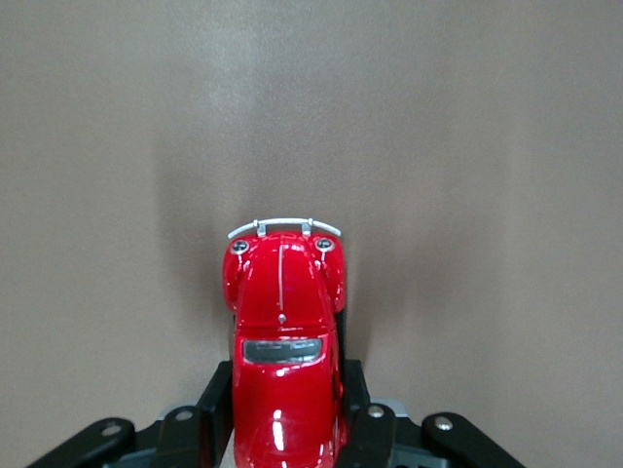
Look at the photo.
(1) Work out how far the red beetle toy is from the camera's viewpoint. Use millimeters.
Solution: 124 millimetres
